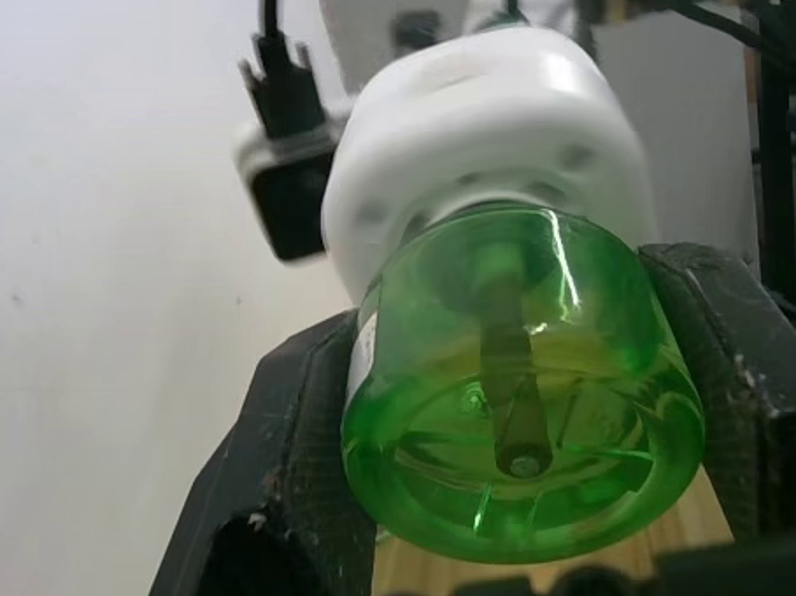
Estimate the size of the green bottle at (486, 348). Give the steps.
Physical size ≈ 4.7 cm
Edges: (436, 225), (570, 554)
Size in the image = √((570 − 436)² + (554 − 225)²) = 355 px
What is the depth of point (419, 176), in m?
0.11
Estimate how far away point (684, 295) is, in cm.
8.3
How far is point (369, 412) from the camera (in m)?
0.08
